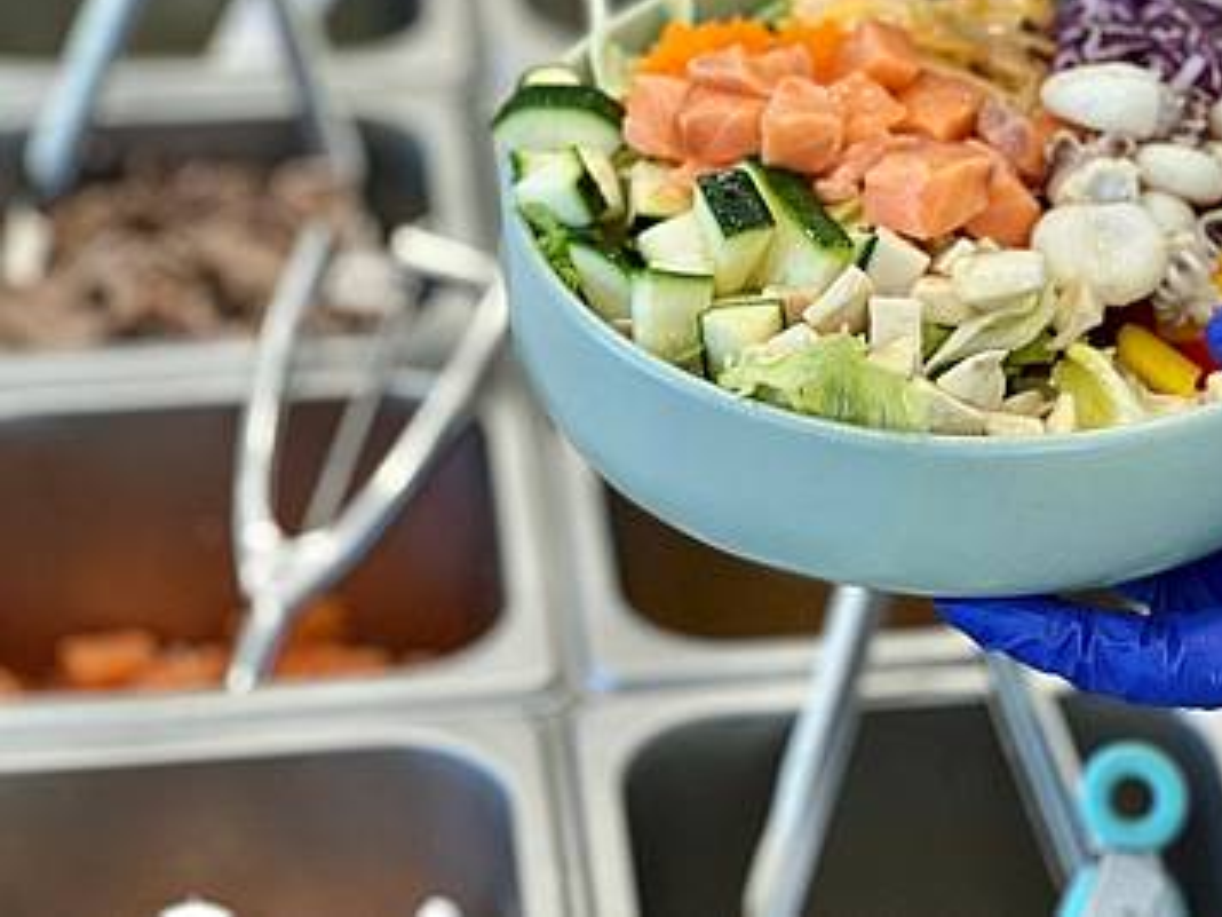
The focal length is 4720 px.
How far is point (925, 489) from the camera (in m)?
1.050
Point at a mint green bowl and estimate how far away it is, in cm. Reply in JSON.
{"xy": [952, 479], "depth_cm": 104.9}
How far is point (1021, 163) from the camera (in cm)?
112.1
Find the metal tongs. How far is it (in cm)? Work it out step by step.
Pixel: (406, 458)
Endpoints: (228, 688), (434, 235)
Size in pixels = sqrt((434 - 228)**2 + (688 - 235)**2) = 498 px
True size ~ 14.6 cm
Depth = focal length * true size / size in pixels = 4720 * 14.6 / 498 = 138.4 cm
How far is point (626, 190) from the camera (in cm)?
110.7
